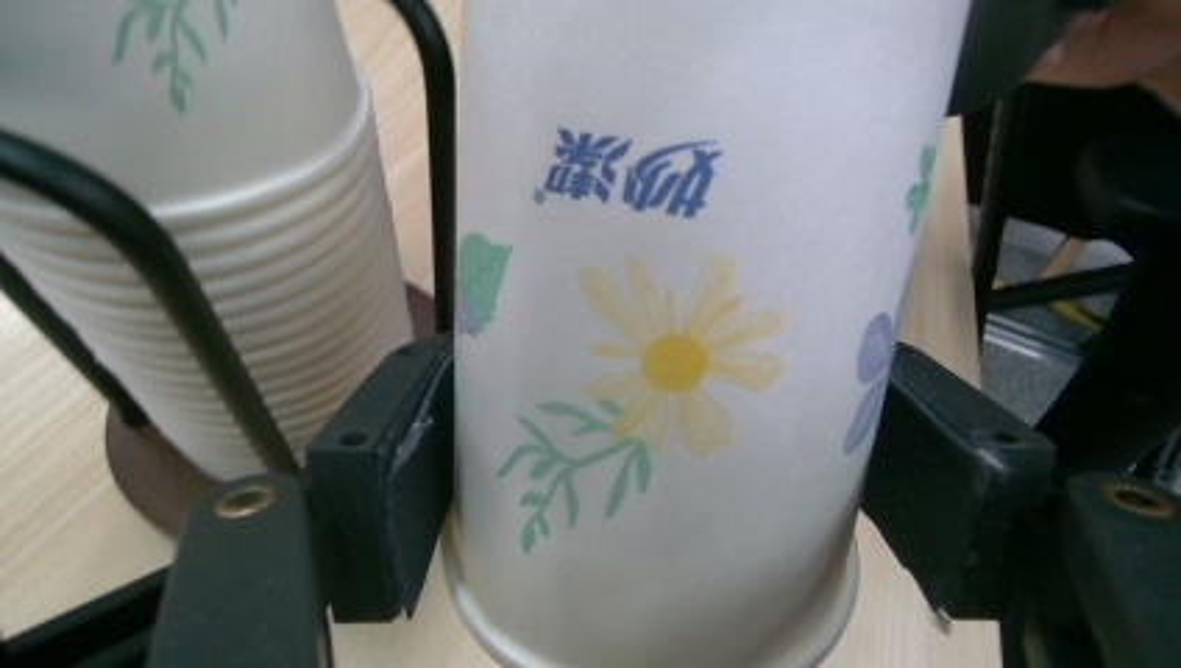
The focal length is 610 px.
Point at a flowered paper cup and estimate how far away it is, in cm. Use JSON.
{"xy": [700, 137], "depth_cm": 5.0}
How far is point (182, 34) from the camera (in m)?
0.083
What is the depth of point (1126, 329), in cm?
38.1
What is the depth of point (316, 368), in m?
0.138
